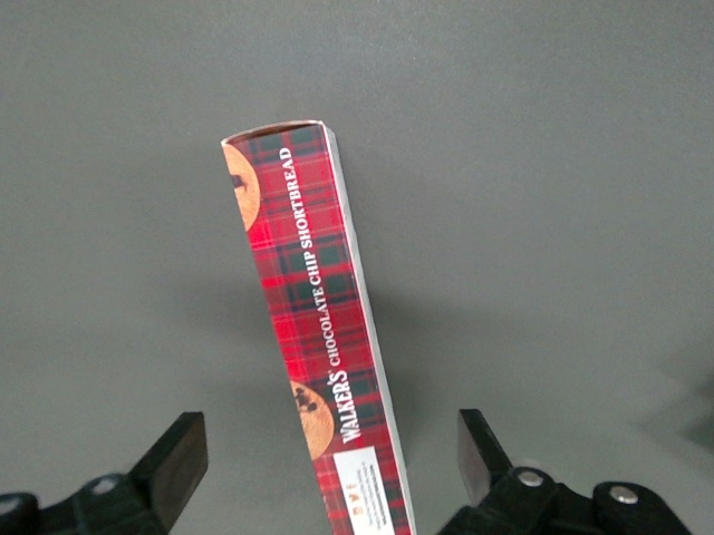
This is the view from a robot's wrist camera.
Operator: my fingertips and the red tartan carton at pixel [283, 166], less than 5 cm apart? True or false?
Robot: False
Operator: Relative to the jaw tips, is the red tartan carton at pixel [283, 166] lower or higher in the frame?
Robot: Higher
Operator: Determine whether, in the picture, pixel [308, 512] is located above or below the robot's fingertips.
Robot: Below
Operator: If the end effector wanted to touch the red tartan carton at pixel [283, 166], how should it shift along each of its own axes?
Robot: Left by 1.8 cm, up by 9.2 cm and forward by 2.6 cm
